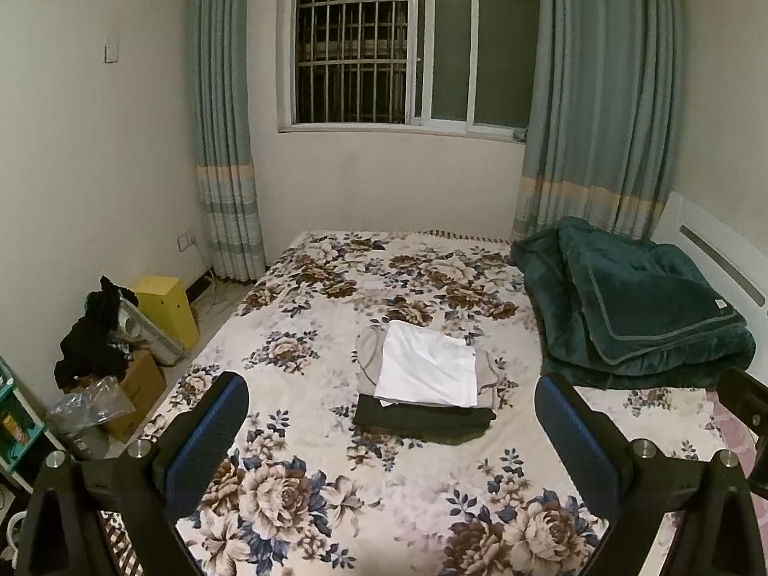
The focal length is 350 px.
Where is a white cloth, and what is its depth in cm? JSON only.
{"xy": [426, 367], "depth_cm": 72.1}
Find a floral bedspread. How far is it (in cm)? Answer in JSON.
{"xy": [322, 521], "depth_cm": 54.9}
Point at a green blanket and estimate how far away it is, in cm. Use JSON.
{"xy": [625, 313], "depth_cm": 78.7}
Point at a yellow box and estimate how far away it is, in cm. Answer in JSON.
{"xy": [160, 294], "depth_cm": 139.7}
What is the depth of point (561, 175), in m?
1.563
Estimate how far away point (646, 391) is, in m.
0.820
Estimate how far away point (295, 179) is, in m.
1.926
